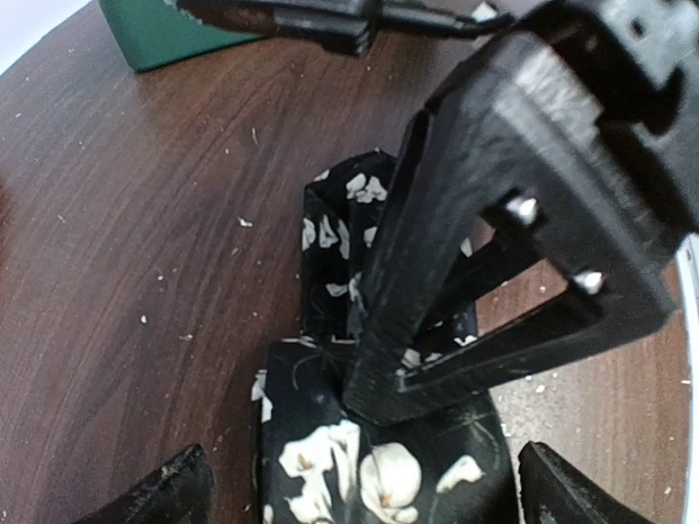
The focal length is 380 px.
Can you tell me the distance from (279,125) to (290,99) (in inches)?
1.05

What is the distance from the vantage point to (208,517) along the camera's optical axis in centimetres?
8.2

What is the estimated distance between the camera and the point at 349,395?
0.285 feet

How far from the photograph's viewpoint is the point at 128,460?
123mm

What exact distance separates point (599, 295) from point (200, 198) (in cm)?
18.3

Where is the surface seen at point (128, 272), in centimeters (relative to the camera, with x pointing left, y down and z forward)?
(10.9, 0.4, 16.6)

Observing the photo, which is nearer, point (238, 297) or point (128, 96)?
point (238, 297)

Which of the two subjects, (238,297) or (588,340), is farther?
(238,297)

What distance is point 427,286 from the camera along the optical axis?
70 millimetres

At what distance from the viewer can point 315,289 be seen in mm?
154

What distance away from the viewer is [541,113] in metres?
0.050

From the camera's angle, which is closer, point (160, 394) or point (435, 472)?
point (435, 472)

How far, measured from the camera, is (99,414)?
13.1 centimetres

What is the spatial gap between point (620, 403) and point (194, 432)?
186mm

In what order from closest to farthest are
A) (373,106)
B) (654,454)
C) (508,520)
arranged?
(508,520) < (654,454) < (373,106)

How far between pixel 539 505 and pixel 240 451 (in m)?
0.106

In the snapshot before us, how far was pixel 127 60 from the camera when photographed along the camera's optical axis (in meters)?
0.242

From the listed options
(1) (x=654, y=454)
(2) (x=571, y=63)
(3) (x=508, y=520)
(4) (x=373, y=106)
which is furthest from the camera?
(4) (x=373, y=106)

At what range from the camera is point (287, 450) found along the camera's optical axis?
0.079 meters

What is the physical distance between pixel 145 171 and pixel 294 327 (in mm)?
135

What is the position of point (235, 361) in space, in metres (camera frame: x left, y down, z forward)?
(0.047, 0.040, 0.146)

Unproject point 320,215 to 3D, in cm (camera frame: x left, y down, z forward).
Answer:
(1.3, -2.1, 16.7)

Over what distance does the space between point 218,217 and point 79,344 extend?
0.310ft
